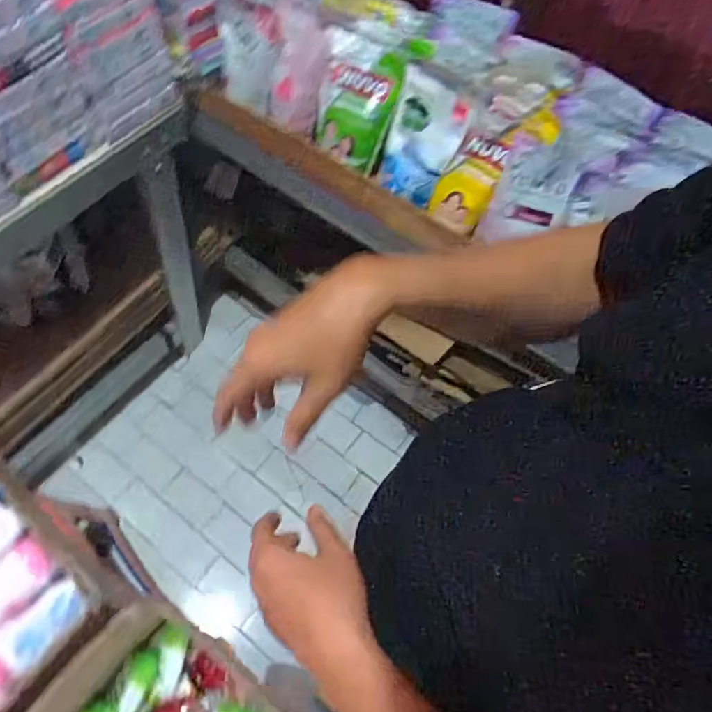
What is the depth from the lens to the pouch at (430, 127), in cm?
80.0
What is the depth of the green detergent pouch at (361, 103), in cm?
84.3
